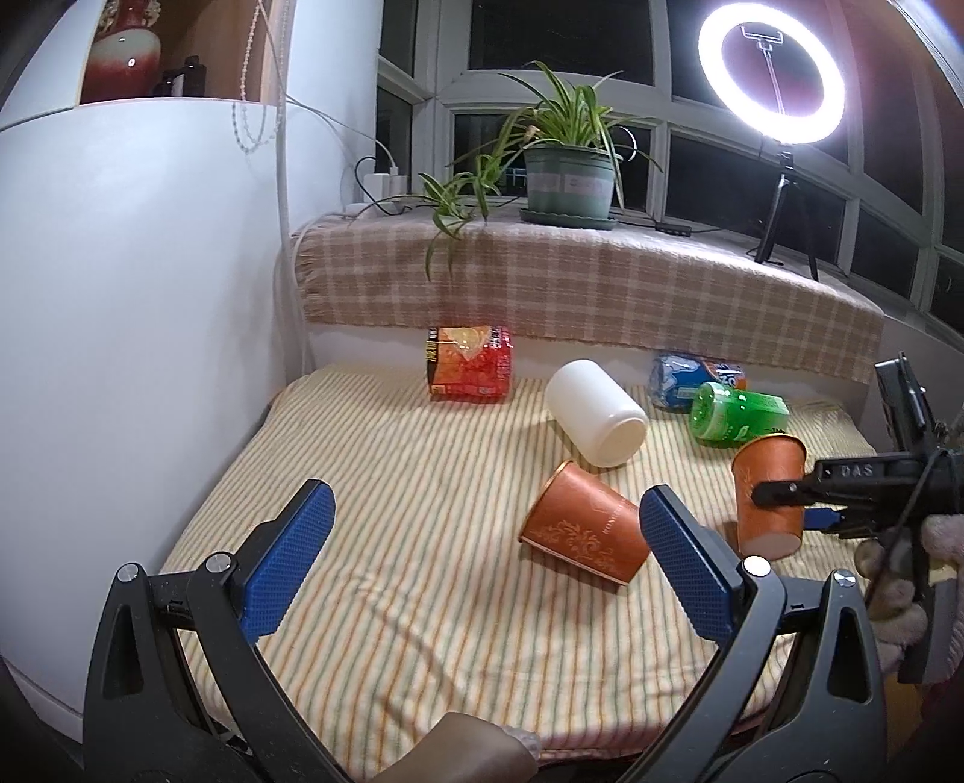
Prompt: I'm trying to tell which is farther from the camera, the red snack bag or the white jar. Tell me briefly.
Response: The red snack bag is the more distant one.

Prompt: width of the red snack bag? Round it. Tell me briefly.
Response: I'd estimate 9 centimetres.

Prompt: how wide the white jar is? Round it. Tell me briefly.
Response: I'd say 7 centimetres.

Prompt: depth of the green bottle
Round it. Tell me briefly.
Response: 34 centimetres or so.

